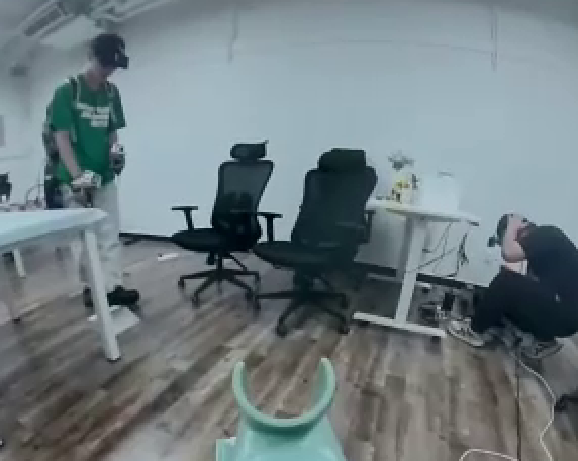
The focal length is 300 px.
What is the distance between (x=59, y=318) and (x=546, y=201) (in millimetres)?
3859

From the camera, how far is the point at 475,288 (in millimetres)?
2565

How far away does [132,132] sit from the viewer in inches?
148.74

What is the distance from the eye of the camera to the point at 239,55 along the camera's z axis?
10.338ft

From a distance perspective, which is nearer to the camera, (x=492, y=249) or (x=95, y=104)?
(x=95, y=104)

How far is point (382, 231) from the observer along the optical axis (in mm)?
2847

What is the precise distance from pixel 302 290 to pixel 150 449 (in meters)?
1.290

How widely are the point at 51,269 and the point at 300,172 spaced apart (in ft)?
8.903

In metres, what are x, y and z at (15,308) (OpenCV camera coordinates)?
(-1.950, 0.418, 1.682)

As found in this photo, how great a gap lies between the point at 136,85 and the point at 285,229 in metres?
2.661

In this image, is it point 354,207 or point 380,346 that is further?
point 354,207

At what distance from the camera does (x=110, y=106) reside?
5.840 ft

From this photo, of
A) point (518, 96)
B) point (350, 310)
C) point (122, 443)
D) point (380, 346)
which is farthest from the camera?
point (518, 96)

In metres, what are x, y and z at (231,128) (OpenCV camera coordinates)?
(-0.593, -1.092, 3.291)

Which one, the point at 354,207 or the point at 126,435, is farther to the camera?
the point at 354,207

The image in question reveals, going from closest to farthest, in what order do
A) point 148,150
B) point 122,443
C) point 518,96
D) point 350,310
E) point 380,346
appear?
point 122,443 < point 380,346 < point 350,310 < point 518,96 < point 148,150

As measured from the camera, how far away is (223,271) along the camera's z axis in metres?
2.236

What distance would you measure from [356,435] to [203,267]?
7.177 ft

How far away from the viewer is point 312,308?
2029mm

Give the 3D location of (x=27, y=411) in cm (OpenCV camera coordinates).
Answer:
(-112.7, 68.1, 88.2)

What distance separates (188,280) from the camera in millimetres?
2457

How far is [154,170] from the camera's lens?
3.734 m

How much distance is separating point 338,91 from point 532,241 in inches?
81.41
